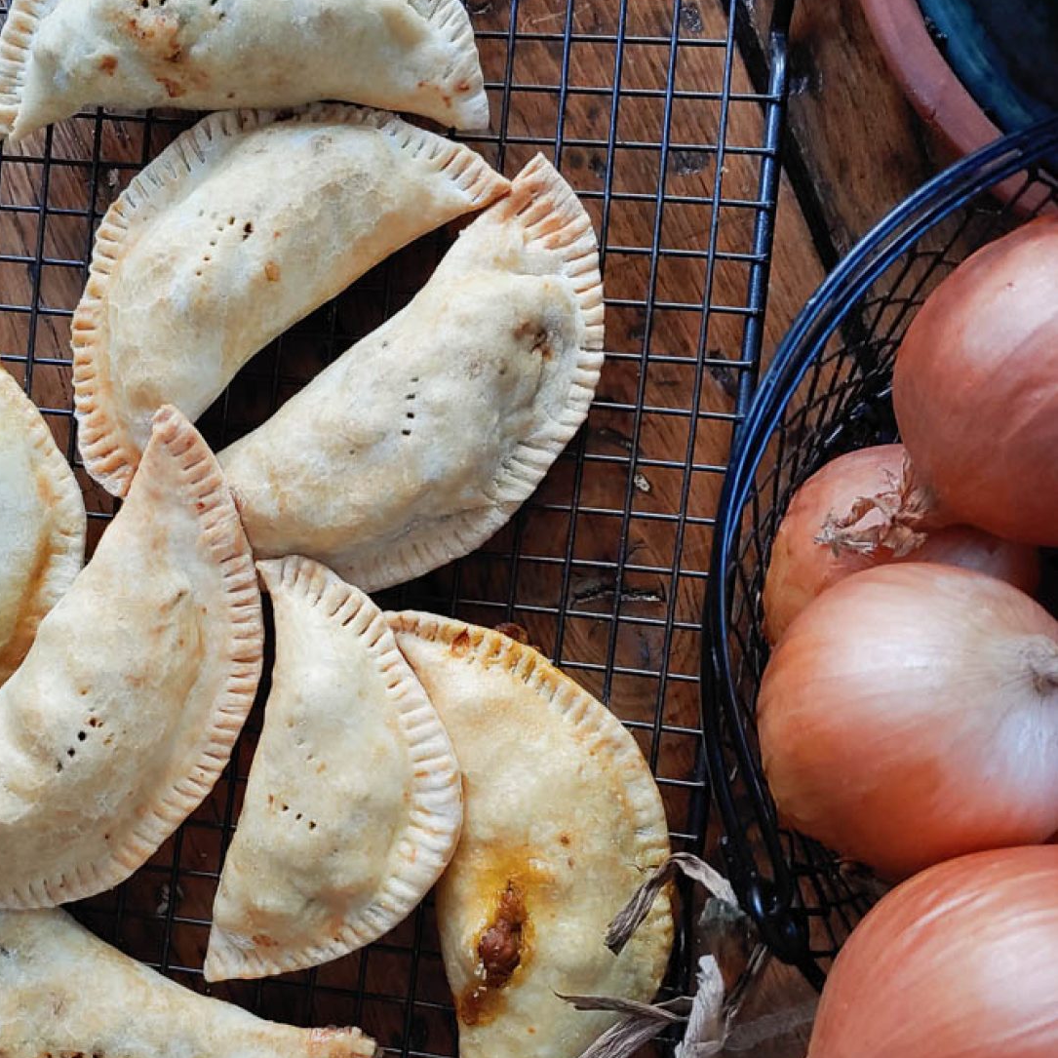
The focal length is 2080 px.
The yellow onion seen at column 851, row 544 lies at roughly 0.496 metres from the camera.
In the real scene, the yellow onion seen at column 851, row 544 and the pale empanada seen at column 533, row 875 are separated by 0.129 metres, point to point.
